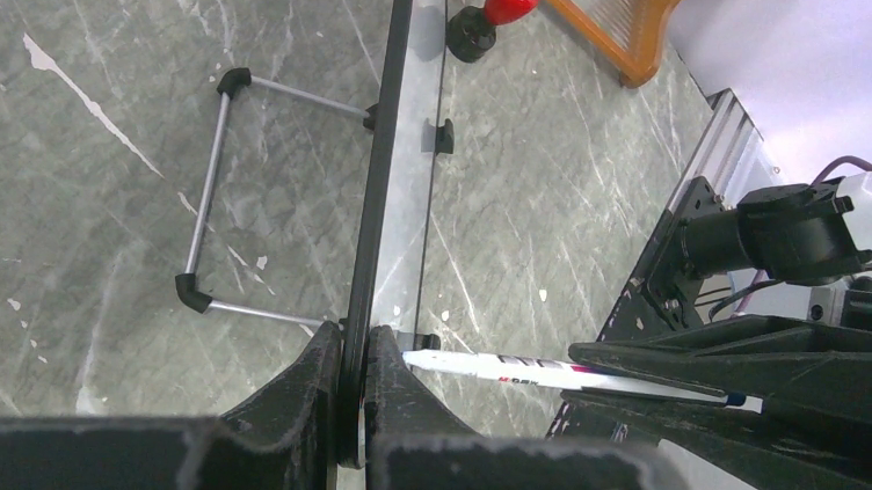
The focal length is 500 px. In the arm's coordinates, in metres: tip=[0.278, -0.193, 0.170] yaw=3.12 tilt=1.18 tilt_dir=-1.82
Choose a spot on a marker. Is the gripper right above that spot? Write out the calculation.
Marker: at (549, 373)
Spot straight below the gripper: (231, 361)
Gap right in the image ≈ 0.082 m
Gap up in the image ≈ -0.010 m
Image right, in the arm's axes = (cos(yaw), sin(yaw)) = (cos(3.12), sin(3.12)) = (-1.000, 0.022)
Image up, in the arm's axes = (-sin(yaw), cos(yaw)) = (-0.022, -1.000)
Move = gap right × image right + gap up × image up = 0.082 × (-1.000, 0.022) + (-0.010) × (-0.022, -1.000) = (-0.082, 0.012) m
Goal = tip + move = (0.278, -0.193) + (-0.082, 0.012) = (0.196, -0.181) m
Distance to move = √((-0.082)² + 0.012²) = 0.083 m
Lined up (within 0.02 m)? 0.083 ≥ 0.02, so no
